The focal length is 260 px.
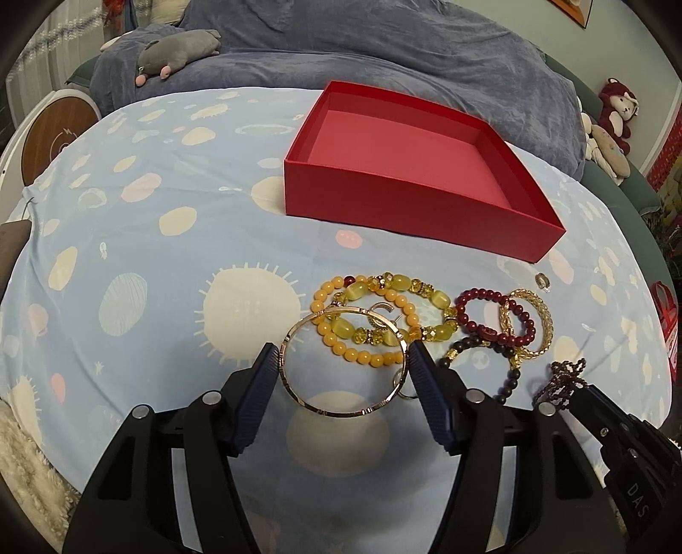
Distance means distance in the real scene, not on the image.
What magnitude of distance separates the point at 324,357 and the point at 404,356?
1.72 inches

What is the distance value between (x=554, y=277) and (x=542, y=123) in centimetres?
111.3

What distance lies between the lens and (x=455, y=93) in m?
0.748

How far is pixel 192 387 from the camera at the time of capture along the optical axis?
4.57 inches

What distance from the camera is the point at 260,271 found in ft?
0.536

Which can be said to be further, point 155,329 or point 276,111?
point 276,111

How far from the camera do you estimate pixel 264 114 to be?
30.4 cm

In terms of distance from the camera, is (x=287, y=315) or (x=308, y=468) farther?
(x=287, y=315)

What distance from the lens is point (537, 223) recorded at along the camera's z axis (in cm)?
16.7

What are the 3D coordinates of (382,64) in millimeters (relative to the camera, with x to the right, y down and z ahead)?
(161, -842, 777)

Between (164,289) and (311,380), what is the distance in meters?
0.112

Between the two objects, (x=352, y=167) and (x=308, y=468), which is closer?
(x=308, y=468)

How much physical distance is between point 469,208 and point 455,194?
0.060ft

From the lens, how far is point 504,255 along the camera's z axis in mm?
205

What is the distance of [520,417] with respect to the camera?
0.205 ft

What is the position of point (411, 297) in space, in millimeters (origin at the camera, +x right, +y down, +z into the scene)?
(46, 14, 169)

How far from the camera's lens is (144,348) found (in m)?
0.121

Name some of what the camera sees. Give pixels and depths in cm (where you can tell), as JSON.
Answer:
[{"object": "empty red box", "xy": [408, 170], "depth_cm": 25.7}, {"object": "thin rose-gold bangle", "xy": [315, 403]}, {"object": "gold chain bangle", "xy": [544, 319]}, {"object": "dark red bead bracelet", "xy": [494, 315]}]
